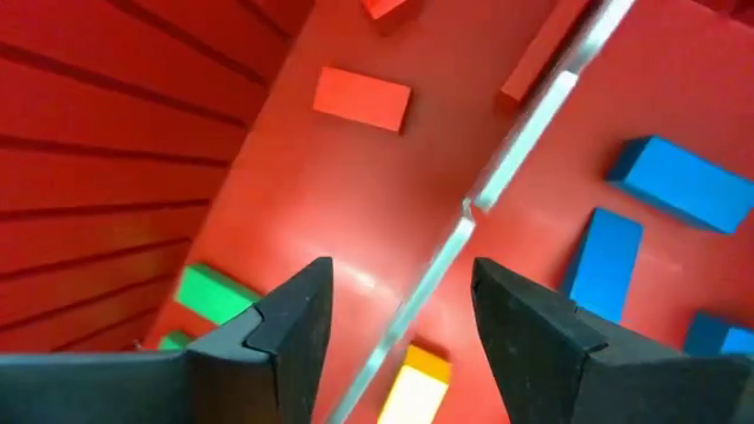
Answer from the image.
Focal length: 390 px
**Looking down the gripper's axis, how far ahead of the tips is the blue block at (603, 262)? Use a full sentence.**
The remaining forward travel before the fingers are even with the blue block at (603, 262) is 10.6 cm.

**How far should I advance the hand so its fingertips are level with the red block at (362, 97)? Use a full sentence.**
Ignoring sideways offset, the red block at (362, 97) is ahead of the fingertips along the gripper's pointing direction by 16.3 cm.

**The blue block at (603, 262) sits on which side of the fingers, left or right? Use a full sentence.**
To bring the tool in line with the blue block at (603, 262), nudge it right.

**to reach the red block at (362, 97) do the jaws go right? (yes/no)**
no

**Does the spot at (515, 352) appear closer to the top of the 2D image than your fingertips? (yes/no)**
No.

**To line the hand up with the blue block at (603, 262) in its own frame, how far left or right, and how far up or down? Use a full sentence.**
The alignment correction needed for the blue block at (603, 262) in the gripper's frame is 12.6 cm right and 5.3 cm down.

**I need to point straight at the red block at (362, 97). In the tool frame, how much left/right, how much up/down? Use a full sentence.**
In gripper coordinates, pointing the fingers straight at the red block at (362, 97) calls for a shift of 1.8 cm left and 3.6 cm up.

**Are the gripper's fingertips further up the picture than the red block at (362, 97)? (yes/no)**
No.

